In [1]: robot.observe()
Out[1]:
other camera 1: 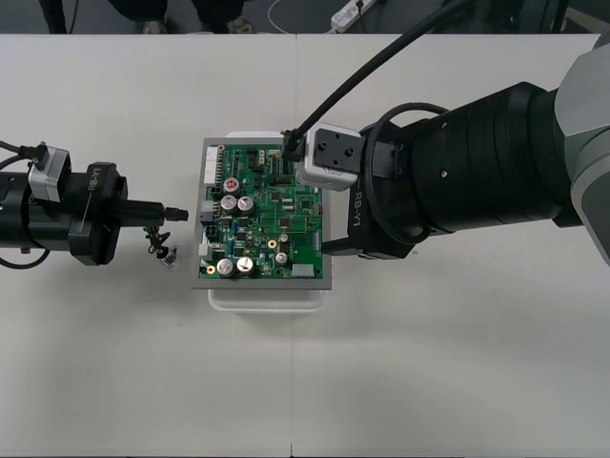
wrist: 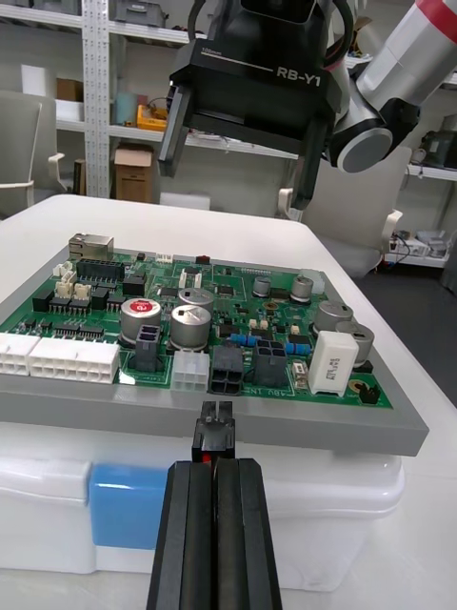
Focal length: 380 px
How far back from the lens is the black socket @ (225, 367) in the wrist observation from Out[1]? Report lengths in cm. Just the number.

14

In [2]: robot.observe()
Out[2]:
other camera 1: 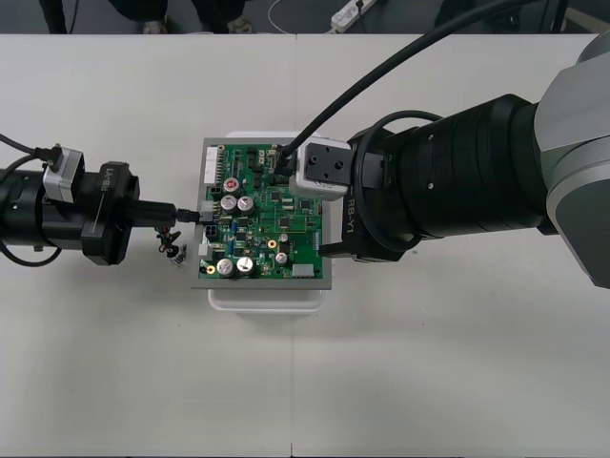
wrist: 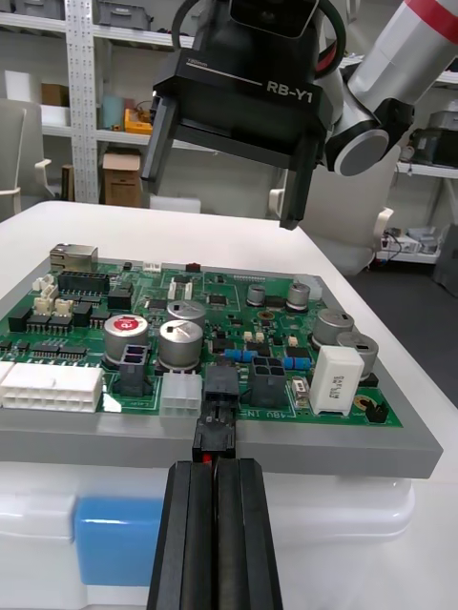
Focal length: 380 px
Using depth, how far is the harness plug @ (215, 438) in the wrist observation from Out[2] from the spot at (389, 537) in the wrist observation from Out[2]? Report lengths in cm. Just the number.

12

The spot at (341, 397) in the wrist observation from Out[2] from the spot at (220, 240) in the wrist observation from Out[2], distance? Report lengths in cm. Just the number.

73

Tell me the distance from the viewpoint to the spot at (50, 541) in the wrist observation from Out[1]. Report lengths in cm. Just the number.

20

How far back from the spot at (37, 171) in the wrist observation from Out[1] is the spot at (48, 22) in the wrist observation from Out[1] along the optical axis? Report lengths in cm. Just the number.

44

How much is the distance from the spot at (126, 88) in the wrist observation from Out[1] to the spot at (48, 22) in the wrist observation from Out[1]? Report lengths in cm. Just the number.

60

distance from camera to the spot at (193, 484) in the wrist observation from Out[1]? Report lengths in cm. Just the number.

9

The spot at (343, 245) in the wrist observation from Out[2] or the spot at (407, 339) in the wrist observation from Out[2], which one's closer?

spot at (343, 245) in the wrist observation from Out[2]

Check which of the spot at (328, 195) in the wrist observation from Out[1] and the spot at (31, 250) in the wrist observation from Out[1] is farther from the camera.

spot at (328, 195) in the wrist observation from Out[1]

